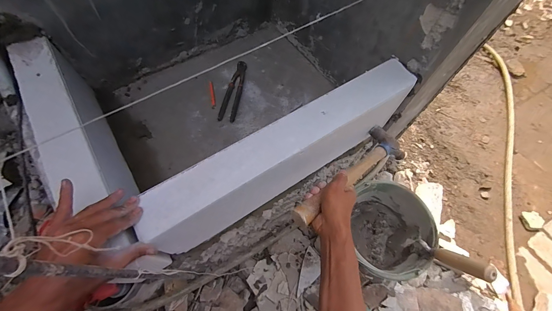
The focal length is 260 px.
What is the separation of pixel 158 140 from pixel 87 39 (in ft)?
0.935

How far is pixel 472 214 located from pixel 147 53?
1262mm

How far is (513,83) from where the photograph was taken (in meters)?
1.257

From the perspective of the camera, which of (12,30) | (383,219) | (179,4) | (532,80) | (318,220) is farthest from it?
(532,80)

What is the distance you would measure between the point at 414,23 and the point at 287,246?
65.9cm

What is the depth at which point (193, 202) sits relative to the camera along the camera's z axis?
0.412m

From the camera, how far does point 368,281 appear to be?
0.747 meters

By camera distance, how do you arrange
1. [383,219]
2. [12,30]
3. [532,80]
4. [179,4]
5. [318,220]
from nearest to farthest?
[318,220]
[12,30]
[179,4]
[383,219]
[532,80]

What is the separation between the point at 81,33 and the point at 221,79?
0.347m

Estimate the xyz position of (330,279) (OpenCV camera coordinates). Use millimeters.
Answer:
(83, 188, 390)

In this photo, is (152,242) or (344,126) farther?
(344,126)

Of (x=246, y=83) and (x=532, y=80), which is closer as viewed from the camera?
(x=246, y=83)

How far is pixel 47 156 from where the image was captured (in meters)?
0.442

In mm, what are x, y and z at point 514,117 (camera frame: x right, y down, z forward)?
(1086, -172, 1172)

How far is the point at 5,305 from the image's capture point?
0.978 ft

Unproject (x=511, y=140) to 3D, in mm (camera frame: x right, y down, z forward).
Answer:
(1020, -66, 1116)

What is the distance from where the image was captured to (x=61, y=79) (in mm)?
516

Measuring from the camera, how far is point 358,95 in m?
0.510

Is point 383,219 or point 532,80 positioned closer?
point 383,219

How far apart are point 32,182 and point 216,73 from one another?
0.544 metres

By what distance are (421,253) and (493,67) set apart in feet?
3.854

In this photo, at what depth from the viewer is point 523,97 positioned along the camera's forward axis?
1.218 m

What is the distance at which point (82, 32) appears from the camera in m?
0.600
